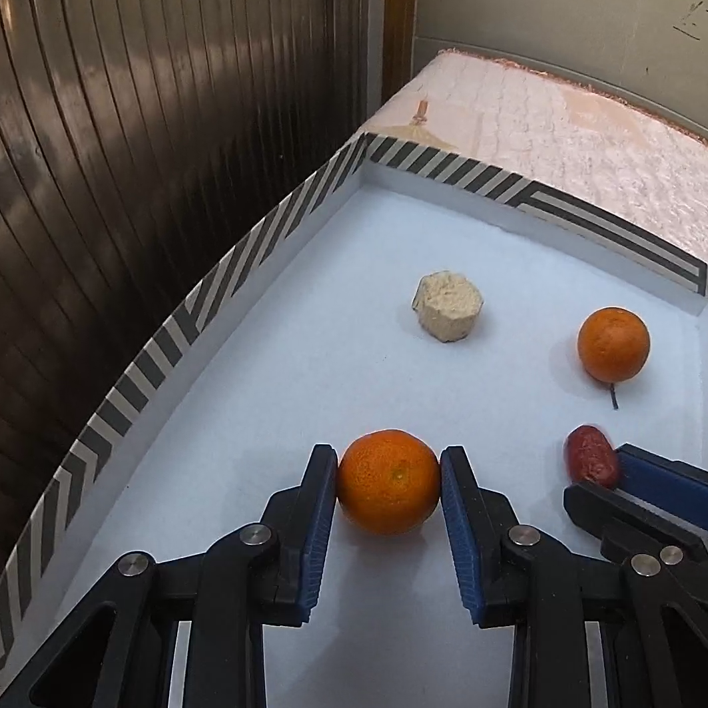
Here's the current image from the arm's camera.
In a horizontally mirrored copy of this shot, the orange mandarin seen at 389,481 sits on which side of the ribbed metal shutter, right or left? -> Left.
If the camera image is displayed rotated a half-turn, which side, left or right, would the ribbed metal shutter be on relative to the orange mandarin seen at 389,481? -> Right.
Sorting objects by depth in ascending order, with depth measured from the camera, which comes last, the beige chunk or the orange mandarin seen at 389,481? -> The beige chunk.
